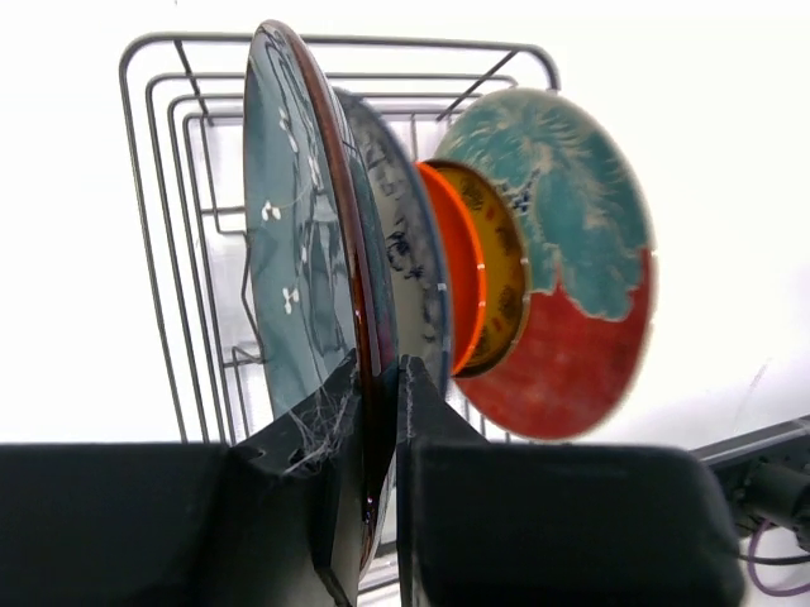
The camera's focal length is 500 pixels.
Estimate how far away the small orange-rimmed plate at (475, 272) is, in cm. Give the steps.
Real size ≈ 10.1 cm
Edges: (444, 178), (473, 350)
Size in pixels = √((473 - 444)² + (350 - 178)²) = 174 px
Depth = focal length × real size / size in pixels = 500 × 10.1 / 174 = 29.0 cm
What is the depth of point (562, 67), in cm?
43.9
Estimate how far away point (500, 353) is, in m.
0.31
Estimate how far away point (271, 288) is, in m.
0.24
